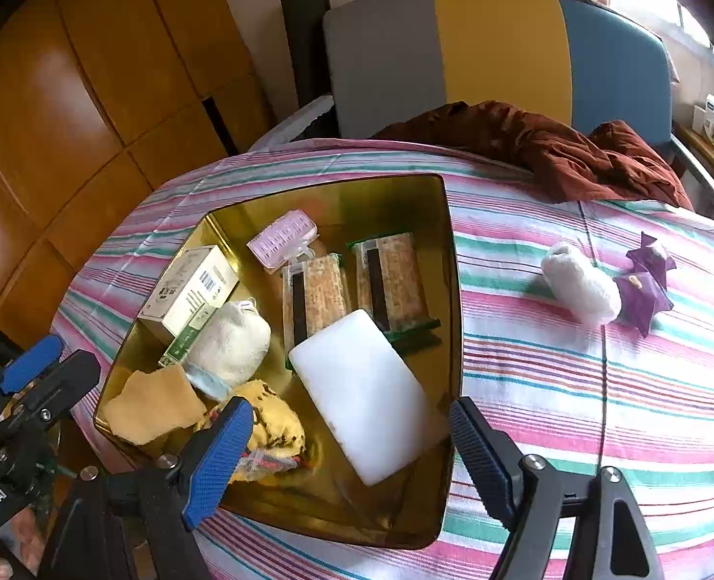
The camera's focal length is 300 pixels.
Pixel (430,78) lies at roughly 0.712 m from the camera.
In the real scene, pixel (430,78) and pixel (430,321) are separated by 0.845 m, point to point.
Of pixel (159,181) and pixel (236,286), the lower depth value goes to pixel (236,286).
